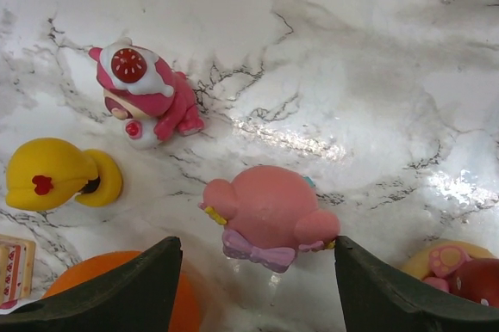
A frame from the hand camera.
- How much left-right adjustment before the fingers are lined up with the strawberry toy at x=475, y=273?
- right by 8.2 centimeters
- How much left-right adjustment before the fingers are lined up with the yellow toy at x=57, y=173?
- left by 9.5 centimeters
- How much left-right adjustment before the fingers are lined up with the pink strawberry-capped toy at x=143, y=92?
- left by 4.8 centimeters
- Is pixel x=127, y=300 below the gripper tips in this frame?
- yes
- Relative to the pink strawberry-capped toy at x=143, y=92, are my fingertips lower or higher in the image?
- lower
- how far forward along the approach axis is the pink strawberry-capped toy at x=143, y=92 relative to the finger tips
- 4.9 centimeters
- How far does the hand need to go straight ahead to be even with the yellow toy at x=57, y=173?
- 3.3 centimeters
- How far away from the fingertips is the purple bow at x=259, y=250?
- 1.5 centimeters
